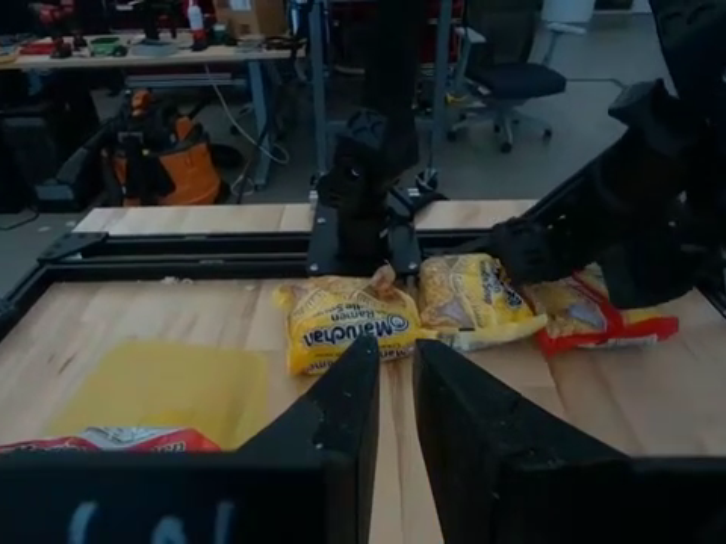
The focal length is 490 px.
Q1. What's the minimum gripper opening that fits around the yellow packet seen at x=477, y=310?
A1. Approx. 9.0 cm

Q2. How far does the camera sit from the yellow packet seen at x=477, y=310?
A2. Approx. 42.2 cm

